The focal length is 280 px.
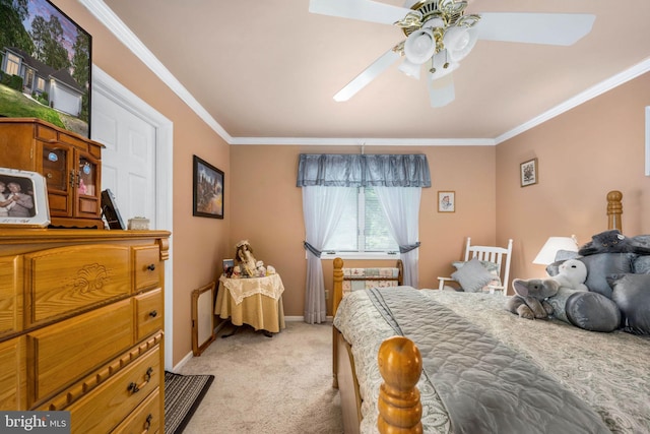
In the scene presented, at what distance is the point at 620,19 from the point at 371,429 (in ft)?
8.49

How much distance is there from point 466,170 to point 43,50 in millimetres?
4283

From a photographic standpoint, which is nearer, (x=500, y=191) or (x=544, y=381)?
(x=544, y=381)

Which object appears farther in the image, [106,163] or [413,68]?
[106,163]

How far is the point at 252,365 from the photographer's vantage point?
2.65m

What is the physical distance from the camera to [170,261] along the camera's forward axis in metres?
2.45

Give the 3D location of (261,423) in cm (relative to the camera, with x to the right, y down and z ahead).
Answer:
(-43, 138, 189)

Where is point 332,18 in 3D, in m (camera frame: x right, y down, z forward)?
(0.05, -1.18, 1.67)

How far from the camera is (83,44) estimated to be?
1.45 meters

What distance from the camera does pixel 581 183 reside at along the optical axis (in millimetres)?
2707

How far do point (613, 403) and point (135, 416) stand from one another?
1.70 metres

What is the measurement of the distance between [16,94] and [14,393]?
3.65 ft

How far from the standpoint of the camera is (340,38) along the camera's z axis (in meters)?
1.84

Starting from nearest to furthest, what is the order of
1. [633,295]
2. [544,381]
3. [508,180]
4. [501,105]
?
[544,381], [633,295], [501,105], [508,180]

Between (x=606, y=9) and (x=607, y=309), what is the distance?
1674mm

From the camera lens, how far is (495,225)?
4.00 metres

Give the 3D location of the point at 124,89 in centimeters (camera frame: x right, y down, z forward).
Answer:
(-132, -83, 185)

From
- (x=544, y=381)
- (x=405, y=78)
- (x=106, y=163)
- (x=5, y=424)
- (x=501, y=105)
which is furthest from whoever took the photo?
(x=501, y=105)

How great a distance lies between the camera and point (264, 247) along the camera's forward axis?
396cm

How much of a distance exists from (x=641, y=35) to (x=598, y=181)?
119 cm

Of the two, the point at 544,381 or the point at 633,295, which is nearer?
the point at 544,381

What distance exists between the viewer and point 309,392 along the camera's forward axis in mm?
2225

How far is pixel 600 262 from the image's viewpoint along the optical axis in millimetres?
1756
